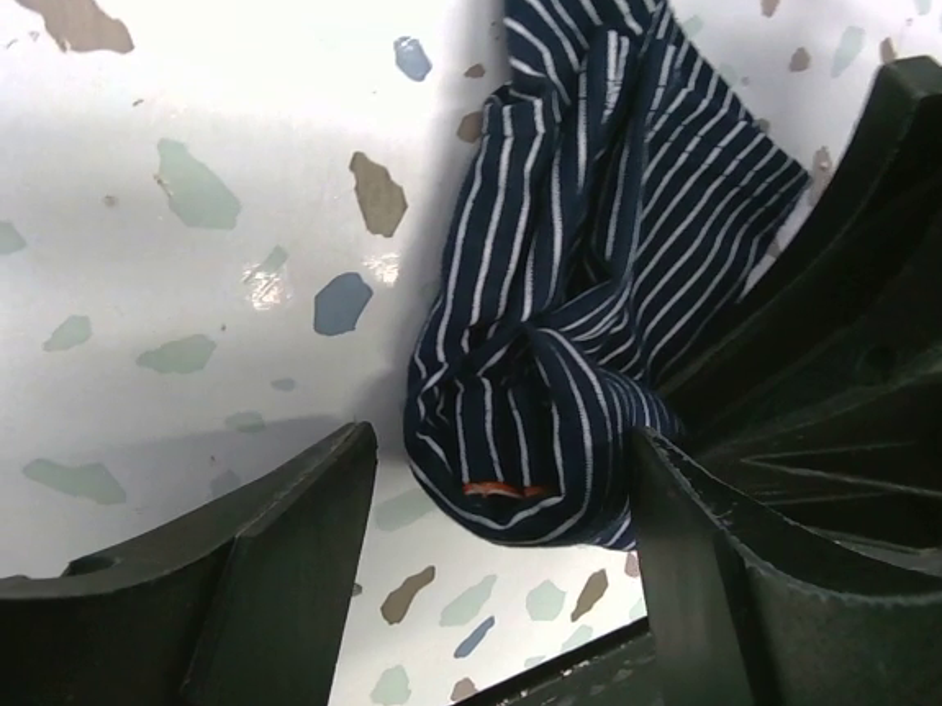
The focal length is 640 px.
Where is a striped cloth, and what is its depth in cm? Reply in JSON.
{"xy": [624, 197], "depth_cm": 15.8}
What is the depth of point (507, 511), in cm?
15.0
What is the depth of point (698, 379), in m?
0.181
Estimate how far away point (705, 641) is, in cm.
8.7
